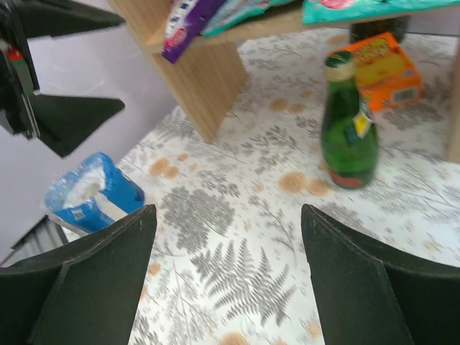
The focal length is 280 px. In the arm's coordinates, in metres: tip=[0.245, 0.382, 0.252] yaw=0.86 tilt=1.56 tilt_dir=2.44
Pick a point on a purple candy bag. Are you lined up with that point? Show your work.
Purple candy bag: at (190, 14)
Going straight down, the gripper lands at: (310, 313)
Offset right in the image ≈ -0.039 m
Offset up in the image ≈ 0.250 m
Image right, in the arm's axes = (cos(yaw), sin(yaw)) = (cos(0.86), sin(0.86)) = (0.652, 0.758)
Image up, in the arm's axes = (-sin(yaw), cos(yaw)) = (-0.758, 0.652)
Move = offset right × image right + offset up × image up = -0.039 × (0.652, 0.758) + 0.250 × (-0.758, 0.652) = (-0.215, 0.133) m
New position = tip + move = (0.245, 0.382) + (-0.215, 0.133) = (0.030, 0.515) m
Distance to move = √((-0.215)² + 0.133²) = 0.253 m
Lined up (within 0.02 m)? 0.253 ≥ 0.02, so no
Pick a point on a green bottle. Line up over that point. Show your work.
Green bottle: at (348, 131)
Going straight down, the gripper lands at: (310, 313)
Offset right in the image ≈ 0.088 m
Offset up in the image ≈ 0.148 m
Image right, in the arm's axes = (cos(yaw), sin(yaw)) = (cos(0.86), sin(0.86)) = (0.652, 0.758)
Image up, in the arm's axes = (-sin(yaw), cos(yaw)) = (-0.758, 0.652)
Move = offset right × image right + offset up × image up = 0.088 × (0.652, 0.758) + 0.148 × (-0.758, 0.652) = (-0.055, 0.163) m
New position = tip + move = (0.245, 0.382) + (-0.055, 0.163) = (0.190, 0.545) m
Distance to move = √((-0.055)² + 0.163²) = 0.172 m
Lined up before the move (within 0.02 m)? 0.172 ≥ 0.02, so no
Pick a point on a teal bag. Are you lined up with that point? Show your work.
Teal bag: at (235, 11)
Going straight down, the gripper lands at: (310, 313)
Offset right in the image ≈ 0.007 m (measured in the arm's xy plane; from this camera angle, the point appears left of the landing spot)
Offset up in the image ≈ 0.248 m
Image right, in the arm's axes = (cos(yaw), sin(yaw)) = (cos(0.86), sin(0.86)) = (0.652, 0.758)
Image up, in the arm's axes = (-sin(yaw), cos(yaw)) = (-0.758, 0.652)
Move = offset right × image right + offset up × image up = 0.007 × (0.652, 0.758) + 0.248 × (-0.758, 0.652) = (-0.183, 0.167) m
New position = tip + move = (0.245, 0.382) + (-0.183, 0.167) = (0.062, 0.549) m
Distance to move = √((-0.183)² + 0.167²) = 0.248 m
Lined up (within 0.02 m)? 0.248 ≥ 0.02, so no
